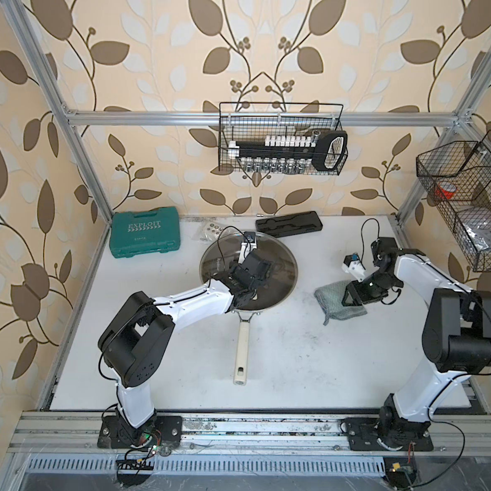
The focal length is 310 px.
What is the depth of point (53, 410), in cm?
79.9
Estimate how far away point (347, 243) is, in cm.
115.4
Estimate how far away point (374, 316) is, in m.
0.96
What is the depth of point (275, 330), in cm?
92.8
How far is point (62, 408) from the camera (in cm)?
79.4
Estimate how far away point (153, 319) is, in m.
0.52
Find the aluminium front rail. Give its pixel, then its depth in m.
(38, 432), 0.765 m
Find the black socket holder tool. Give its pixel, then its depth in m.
(323, 150), 0.851 m
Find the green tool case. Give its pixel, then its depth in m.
(157, 228), 1.125 m
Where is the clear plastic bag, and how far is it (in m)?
(483, 234), 0.737 m
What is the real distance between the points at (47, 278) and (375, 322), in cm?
99.1
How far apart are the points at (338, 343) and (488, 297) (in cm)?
46.7
